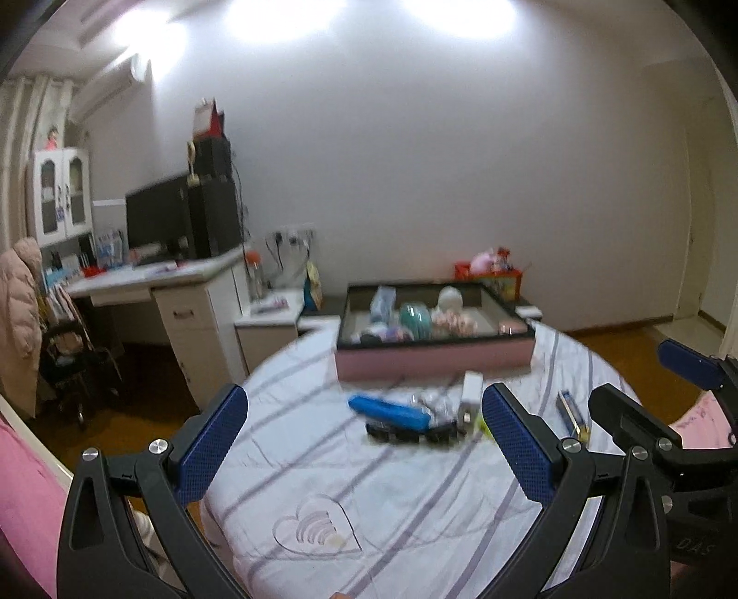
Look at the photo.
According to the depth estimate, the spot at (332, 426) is 28.5 centimetres from the camera.
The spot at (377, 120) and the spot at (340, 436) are 142.1 centimetres apart.
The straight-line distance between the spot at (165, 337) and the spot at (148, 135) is 144.9 centimetres.
